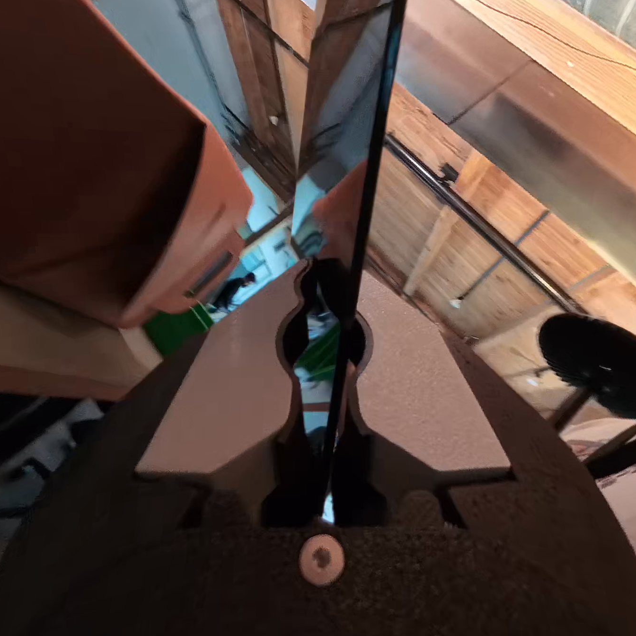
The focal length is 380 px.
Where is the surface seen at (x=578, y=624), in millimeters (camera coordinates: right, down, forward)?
(30, 35, 46)

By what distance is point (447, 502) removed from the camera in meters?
0.062

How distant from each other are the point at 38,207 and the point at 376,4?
0.454 m

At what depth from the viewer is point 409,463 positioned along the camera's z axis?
2.65 inches

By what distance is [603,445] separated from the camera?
283 mm

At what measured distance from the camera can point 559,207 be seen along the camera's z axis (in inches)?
55.94

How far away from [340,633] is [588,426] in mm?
405

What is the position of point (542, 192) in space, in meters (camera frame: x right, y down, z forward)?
(0.885, -0.500, 1.426)

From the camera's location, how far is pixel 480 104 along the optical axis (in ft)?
5.076

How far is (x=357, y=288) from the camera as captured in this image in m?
0.102

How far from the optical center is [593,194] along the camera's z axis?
1416mm

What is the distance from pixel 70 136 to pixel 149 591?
50.6 cm

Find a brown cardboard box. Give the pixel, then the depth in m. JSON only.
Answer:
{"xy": [38, 116], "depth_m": 0.424}

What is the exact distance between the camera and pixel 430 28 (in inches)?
66.22

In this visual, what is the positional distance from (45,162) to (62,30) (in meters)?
0.162
